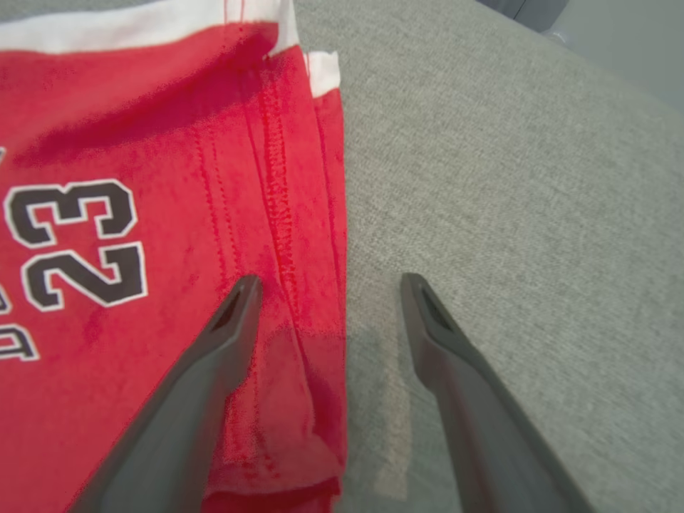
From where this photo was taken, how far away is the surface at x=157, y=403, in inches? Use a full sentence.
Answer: The surface at x=157, y=403 has a depth from the camera of 2.4 inches.
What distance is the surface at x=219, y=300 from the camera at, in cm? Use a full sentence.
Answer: Looking through the camera, the surface at x=219, y=300 is about 10.8 centimeters away.
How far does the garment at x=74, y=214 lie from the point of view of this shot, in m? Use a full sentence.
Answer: From the lens, the garment at x=74, y=214 is about 0.105 meters away.
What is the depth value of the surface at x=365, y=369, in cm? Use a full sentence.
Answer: Along the camera's viewing axis, the surface at x=365, y=369 is 11.5 centimeters out.
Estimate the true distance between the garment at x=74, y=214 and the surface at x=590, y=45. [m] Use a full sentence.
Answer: Between the garment at x=74, y=214 and the surface at x=590, y=45, the distance is 0.531 meters.
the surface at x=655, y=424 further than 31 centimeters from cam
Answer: No
